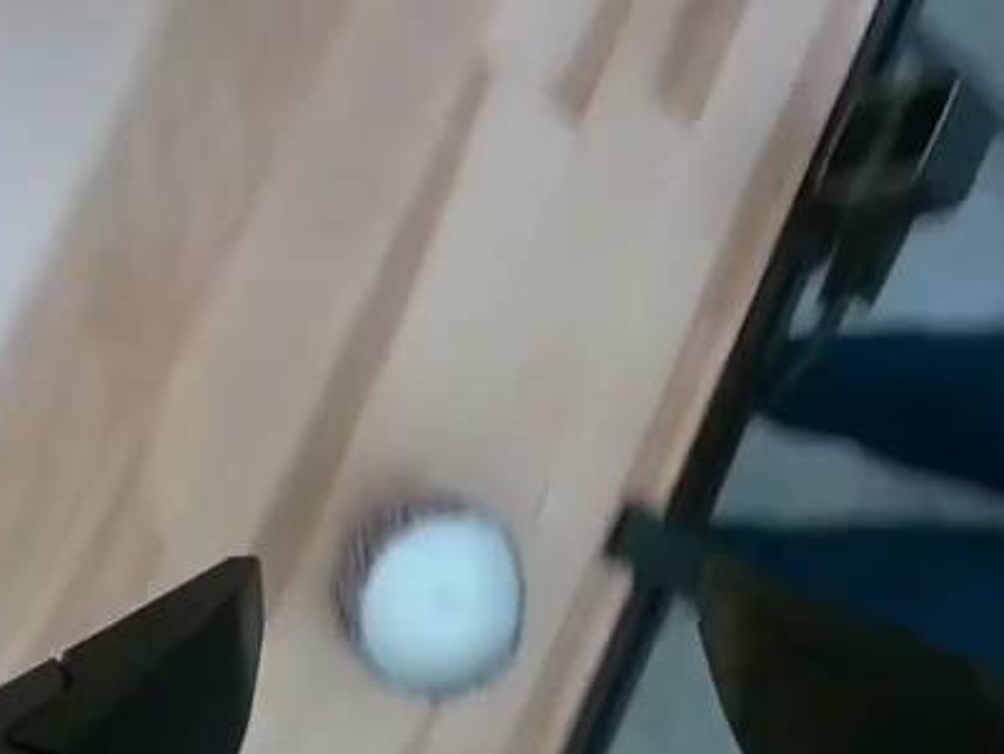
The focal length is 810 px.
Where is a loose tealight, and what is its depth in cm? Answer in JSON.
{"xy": [439, 602], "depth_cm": 25.8}
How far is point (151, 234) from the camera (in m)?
0.25
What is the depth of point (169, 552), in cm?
25.5
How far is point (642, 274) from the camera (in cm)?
30.9
